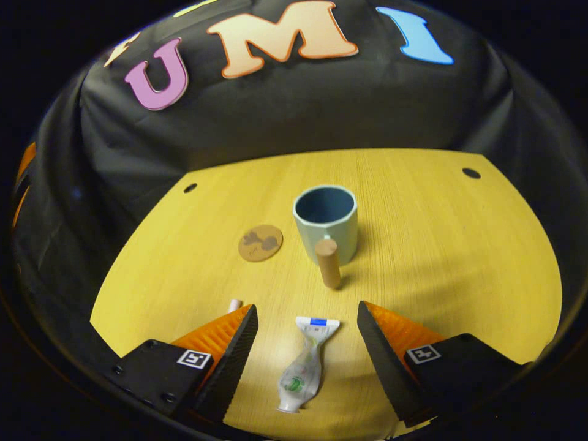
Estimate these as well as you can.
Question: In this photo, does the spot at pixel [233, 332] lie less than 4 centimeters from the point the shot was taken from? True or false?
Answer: False.

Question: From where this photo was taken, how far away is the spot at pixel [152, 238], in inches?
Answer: Approximately 17.4 inches.

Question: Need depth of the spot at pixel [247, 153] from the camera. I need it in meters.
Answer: Approximately 0.594 meters.

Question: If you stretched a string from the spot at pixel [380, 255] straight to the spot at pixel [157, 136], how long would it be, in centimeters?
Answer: Approximately 80.1 centimeters.

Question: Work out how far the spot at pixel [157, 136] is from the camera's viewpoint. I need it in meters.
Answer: Approximately 0.528 meters.

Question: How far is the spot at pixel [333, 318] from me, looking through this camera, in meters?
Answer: Approximately 0.210 meters.

